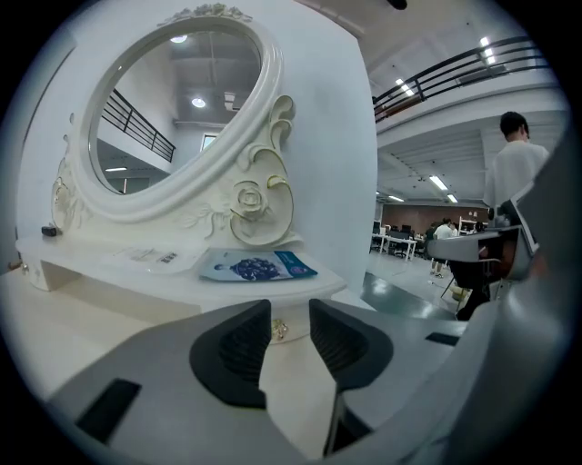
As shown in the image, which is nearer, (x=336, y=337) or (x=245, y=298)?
(x=336, y=337)

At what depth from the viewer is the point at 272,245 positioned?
0.822 feet

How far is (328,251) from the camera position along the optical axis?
0.361 metres

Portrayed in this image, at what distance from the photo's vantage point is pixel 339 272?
1.272ft

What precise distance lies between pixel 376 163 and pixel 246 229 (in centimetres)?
47.0

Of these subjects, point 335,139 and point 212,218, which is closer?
point 212,218

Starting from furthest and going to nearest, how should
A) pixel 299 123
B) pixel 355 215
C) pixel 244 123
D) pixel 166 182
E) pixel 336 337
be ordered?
1. pixel 355 215
2. pixel 299 123
3. pixel 244 123
4. pixel 166 182
5. pixel 336 337

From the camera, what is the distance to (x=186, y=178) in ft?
0.590

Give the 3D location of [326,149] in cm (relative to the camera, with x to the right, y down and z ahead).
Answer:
(9.3, -20.9, 32.1)

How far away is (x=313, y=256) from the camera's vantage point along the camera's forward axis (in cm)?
34.4

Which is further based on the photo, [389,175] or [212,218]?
[389,175]

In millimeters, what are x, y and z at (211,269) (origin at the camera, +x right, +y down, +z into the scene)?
(-95, 49, 149)

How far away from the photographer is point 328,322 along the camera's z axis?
0.255 feet

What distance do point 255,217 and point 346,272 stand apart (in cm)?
32.8

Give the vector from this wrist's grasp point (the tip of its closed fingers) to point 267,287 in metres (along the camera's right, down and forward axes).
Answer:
(-0.032, 0.009, 0.027)

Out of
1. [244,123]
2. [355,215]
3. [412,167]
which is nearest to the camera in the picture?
[244,123]

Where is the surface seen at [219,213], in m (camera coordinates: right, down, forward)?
(-0.119, -0.026, 0.215)

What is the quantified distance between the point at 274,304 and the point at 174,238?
205 mm

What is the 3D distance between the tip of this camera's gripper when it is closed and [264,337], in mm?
46

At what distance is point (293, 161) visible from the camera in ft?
0.966

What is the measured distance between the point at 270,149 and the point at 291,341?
11.95 inches

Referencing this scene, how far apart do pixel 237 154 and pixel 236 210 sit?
9.6cm

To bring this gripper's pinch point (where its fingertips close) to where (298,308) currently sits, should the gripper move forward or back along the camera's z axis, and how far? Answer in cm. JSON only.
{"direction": "forward", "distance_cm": 3.1}

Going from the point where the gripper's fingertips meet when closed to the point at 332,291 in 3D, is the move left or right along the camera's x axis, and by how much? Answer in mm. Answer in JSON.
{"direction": "right", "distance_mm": 43}

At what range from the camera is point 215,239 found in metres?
0.219

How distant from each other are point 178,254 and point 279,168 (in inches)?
8.74

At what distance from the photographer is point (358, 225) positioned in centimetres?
39.5
